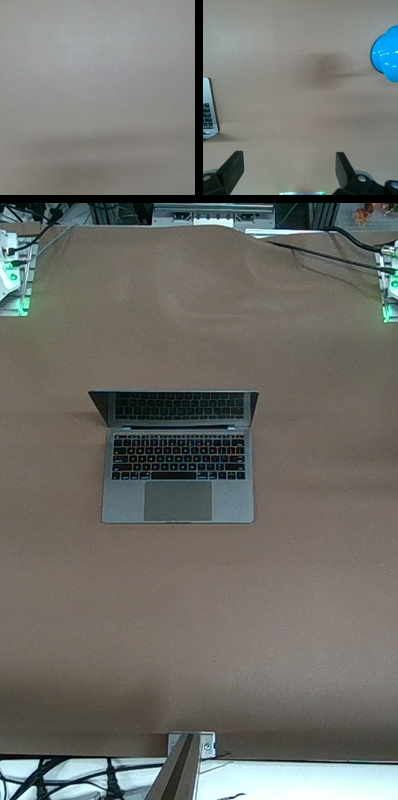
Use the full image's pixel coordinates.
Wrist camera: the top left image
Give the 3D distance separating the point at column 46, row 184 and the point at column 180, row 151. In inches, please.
13 inches
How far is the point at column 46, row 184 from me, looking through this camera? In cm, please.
58 centimeters
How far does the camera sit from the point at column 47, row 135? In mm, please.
570 millimeters
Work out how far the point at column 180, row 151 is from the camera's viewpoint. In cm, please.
58 centimeters
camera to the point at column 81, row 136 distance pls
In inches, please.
22 inches
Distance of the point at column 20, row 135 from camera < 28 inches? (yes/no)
Yes
